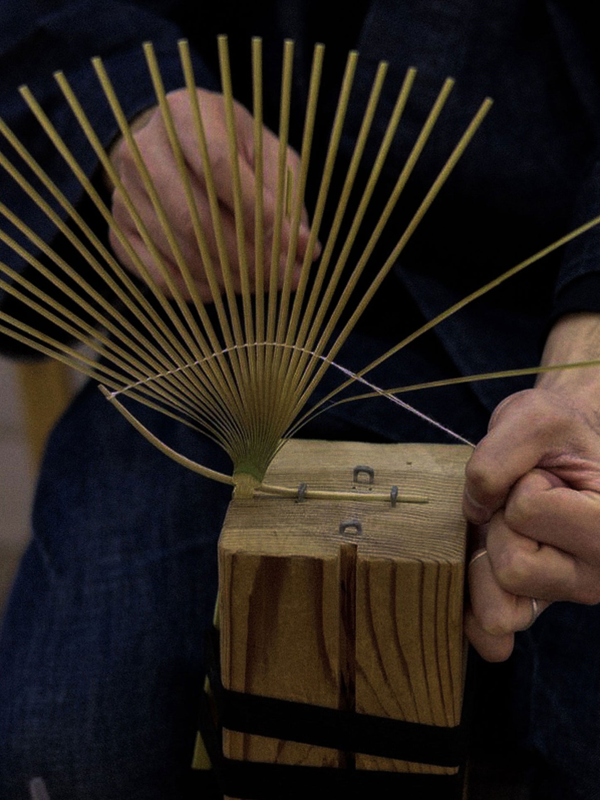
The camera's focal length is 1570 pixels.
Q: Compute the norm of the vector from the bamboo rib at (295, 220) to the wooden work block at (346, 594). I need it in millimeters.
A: 145
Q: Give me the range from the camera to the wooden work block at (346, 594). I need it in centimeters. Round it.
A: 61
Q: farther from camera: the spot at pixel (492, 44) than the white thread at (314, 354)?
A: yes
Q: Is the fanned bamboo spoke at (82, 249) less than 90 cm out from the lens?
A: yes
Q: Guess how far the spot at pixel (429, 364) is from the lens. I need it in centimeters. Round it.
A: 78
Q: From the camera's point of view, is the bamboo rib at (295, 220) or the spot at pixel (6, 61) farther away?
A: spot at pixel (6, 61)
